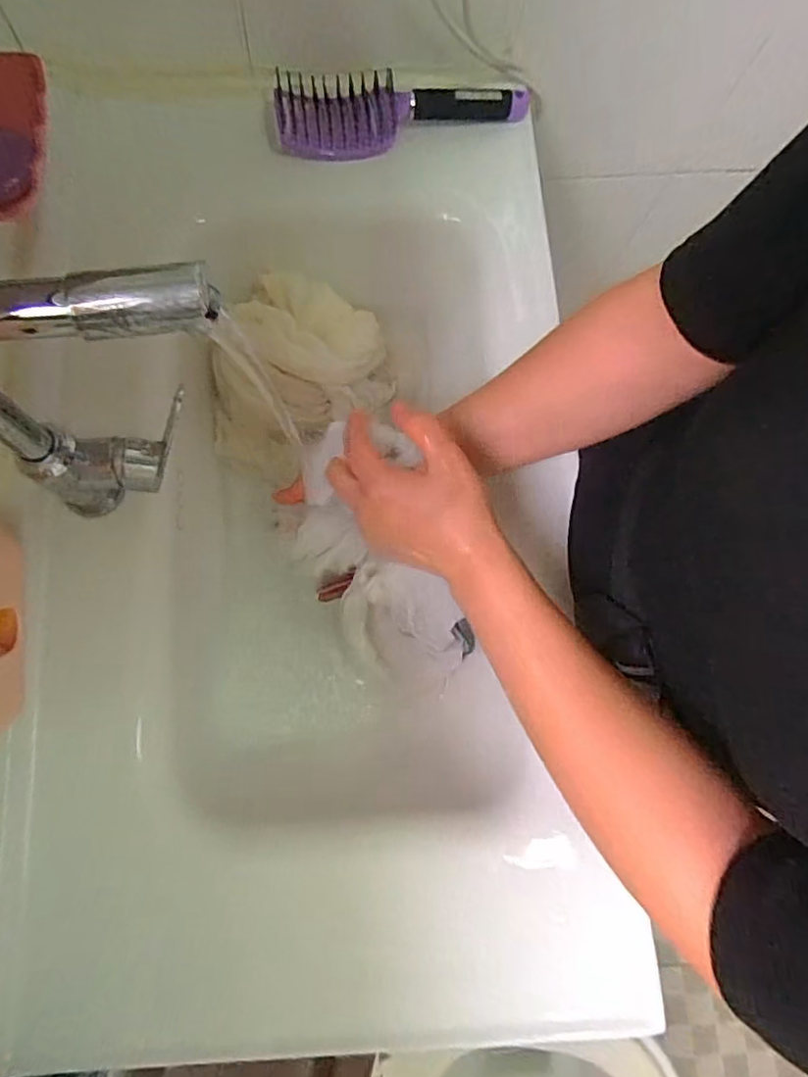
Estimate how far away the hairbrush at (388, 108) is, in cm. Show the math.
Edge pixels: (269, 108), (531, 108)
Physical size across the view ≈ 25.1 cm
Apparent size = 531 - 269 = 262 px
Focal length ≈ 570 px
Depth = focal length · physical size / apparent size = 570 · 25.1 / 262 = 54.6 cm
